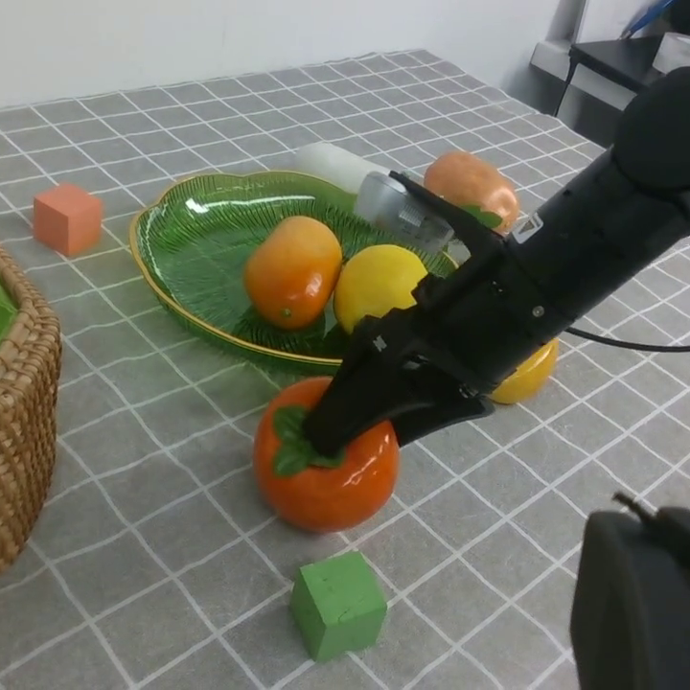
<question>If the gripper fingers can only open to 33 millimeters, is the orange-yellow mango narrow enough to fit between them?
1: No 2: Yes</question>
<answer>1</answer>
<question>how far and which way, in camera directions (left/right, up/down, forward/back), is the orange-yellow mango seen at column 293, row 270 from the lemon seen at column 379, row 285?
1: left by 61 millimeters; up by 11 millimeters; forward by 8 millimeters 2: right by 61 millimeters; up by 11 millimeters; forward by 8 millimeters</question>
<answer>1</answer>
